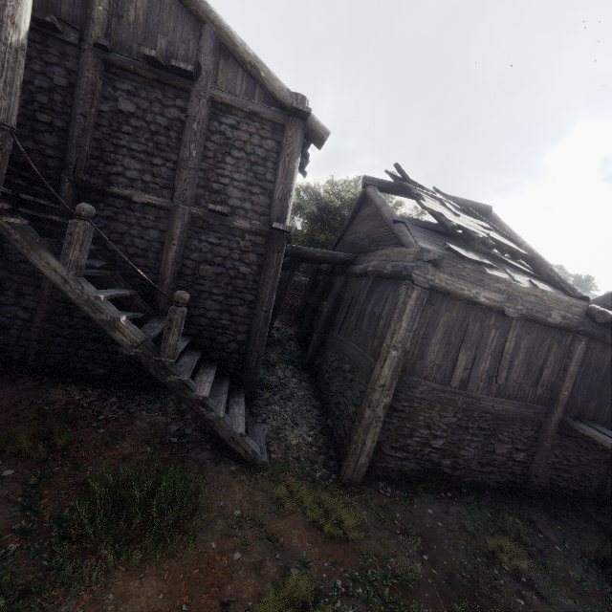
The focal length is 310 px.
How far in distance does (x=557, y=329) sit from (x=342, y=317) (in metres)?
5.67

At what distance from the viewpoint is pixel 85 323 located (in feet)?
24.5

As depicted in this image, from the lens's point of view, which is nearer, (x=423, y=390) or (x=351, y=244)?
(x=423, y=390)

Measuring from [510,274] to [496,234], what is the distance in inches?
98.5

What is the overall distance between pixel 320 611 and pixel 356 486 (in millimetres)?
2963

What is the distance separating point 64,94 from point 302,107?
5.39 m

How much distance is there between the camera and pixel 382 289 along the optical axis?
8.14 meters

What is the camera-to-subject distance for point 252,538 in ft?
16.3

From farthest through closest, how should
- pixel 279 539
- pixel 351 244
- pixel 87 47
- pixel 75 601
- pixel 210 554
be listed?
pixel 351 244 → pixel 87 47 → pixel 279 539 → pixel 210 554 → pixel 75 601

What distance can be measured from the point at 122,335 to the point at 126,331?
10 centimetres

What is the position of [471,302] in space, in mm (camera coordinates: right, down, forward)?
(3891, -78, 7176)

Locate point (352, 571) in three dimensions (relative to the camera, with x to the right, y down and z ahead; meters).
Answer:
(0.72, 4.11, 4.74)

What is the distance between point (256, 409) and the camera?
837cm

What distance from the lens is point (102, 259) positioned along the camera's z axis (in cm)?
725

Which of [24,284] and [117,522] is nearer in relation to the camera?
[117,522]

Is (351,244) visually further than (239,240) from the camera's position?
Yes

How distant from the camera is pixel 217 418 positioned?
6.18m

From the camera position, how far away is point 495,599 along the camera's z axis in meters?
5.00

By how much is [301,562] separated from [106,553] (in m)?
2.77

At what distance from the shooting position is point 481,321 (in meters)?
7.35

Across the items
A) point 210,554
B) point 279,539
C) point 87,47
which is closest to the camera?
point 210,554

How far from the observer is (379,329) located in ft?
24.6

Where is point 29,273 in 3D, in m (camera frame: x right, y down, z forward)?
(-6.44, -0.77, 7.11)
